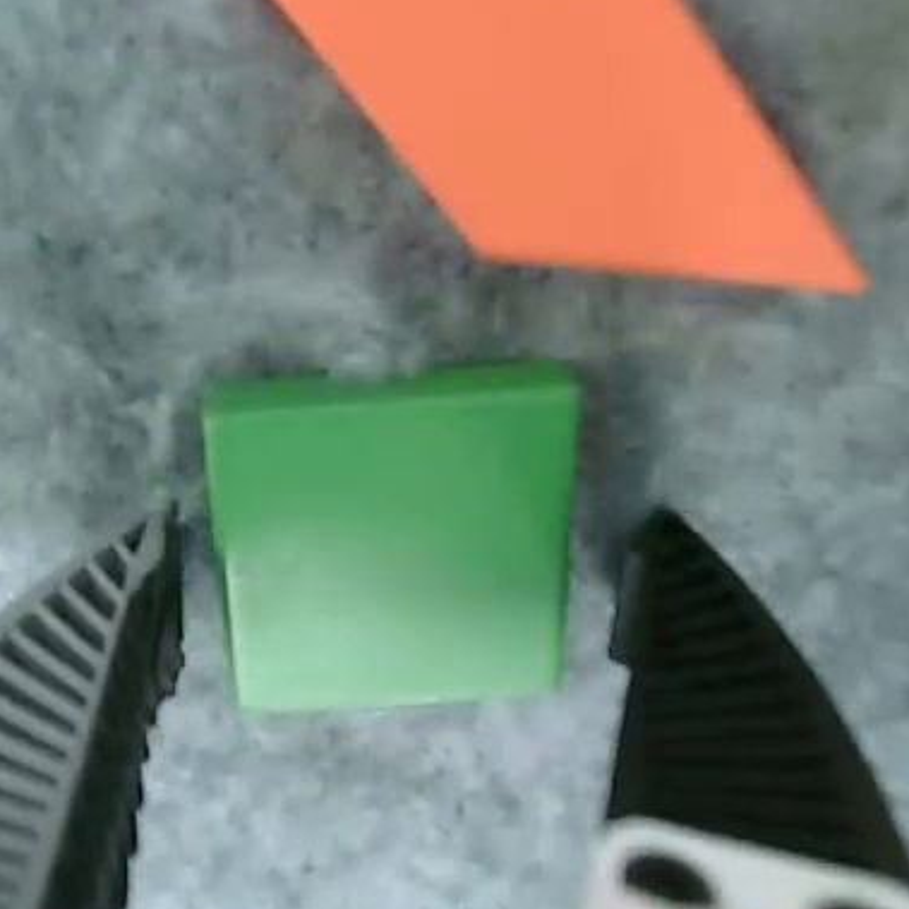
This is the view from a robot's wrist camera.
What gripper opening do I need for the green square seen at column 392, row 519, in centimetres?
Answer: 3.5 centimetres wide.
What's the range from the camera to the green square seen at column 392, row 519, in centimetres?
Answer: 10.8 centimetres, roughly.
